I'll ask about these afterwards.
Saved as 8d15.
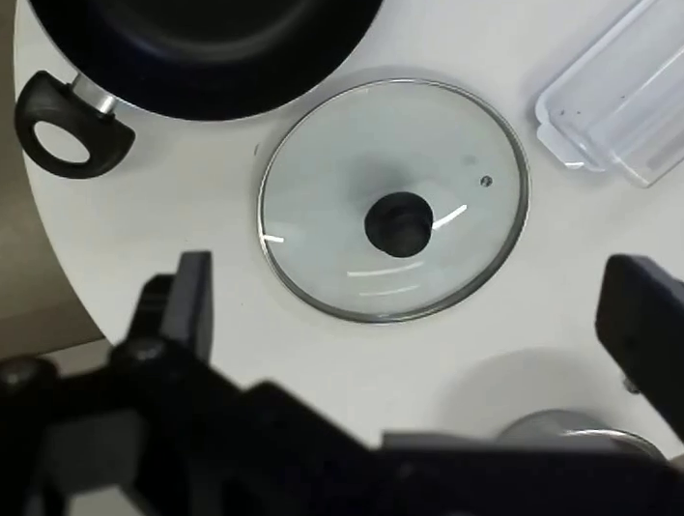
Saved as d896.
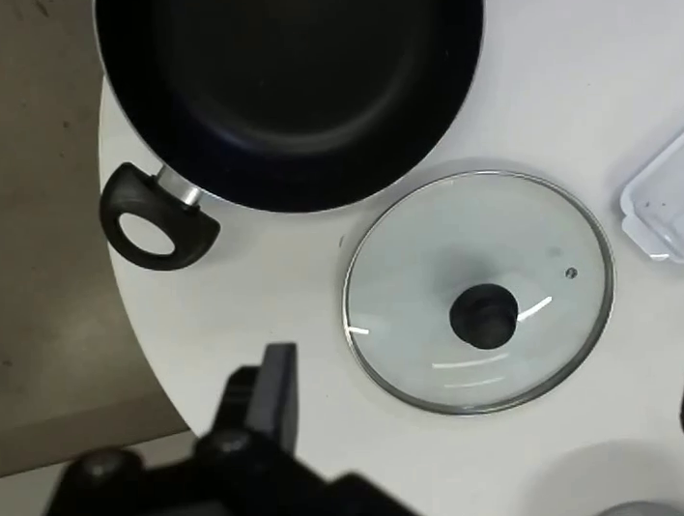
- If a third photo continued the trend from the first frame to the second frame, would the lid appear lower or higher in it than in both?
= lower
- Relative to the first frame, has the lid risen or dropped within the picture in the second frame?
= dropped
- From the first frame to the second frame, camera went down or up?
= up
